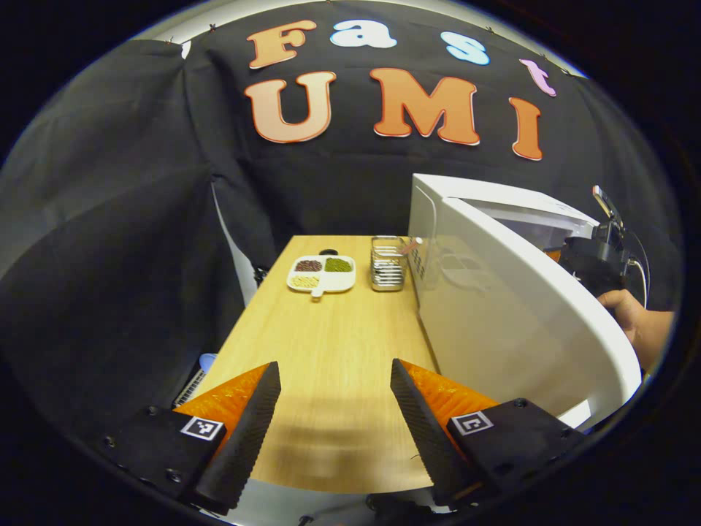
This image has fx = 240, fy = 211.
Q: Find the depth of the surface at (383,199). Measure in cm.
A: Approximately 78.2 cm
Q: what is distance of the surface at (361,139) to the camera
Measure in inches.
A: Approximately 25.7 in
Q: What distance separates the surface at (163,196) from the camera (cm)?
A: Approximately 50.3 cm
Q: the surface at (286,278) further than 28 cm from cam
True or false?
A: True
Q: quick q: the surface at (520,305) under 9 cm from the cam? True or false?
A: False
